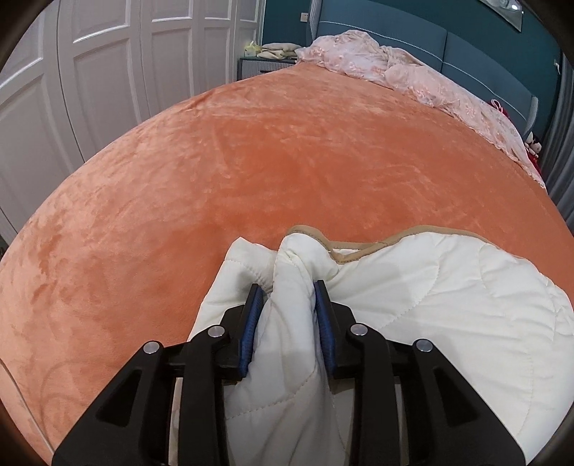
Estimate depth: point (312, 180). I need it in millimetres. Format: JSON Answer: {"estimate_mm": 209}
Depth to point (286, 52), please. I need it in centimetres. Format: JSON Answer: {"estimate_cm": 113.0}
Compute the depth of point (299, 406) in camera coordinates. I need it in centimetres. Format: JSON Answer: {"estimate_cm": 6.6}
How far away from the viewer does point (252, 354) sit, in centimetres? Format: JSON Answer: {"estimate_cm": 7.9}
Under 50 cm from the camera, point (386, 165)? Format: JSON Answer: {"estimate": true}
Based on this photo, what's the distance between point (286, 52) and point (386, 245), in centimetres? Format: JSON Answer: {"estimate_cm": 156.8}
